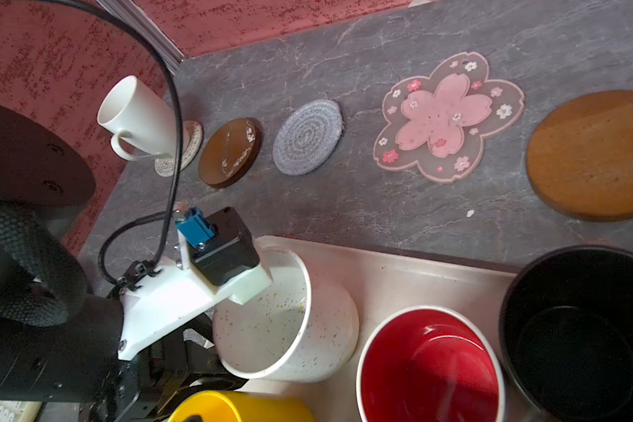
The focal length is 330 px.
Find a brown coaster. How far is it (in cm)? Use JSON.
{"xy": [612, 150], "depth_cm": 25.3}
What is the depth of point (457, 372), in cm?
24.2
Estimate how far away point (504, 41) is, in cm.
35.0
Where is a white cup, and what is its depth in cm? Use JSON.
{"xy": [138, 120], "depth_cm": 46.6}
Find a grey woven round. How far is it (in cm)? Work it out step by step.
Position in the image: (313, 128)
Edge pixels: (282, 171), (334, 102)
Span in pixels = sqrt((334 - 282)^2 + (171 - 102)^2) = 86 px
Actual span ≈ 10.8 cm
Distance = focal length * actual span / span in pixels = 330 * 10.8 / 86 = 41.4 cm
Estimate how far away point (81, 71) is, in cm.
60.6
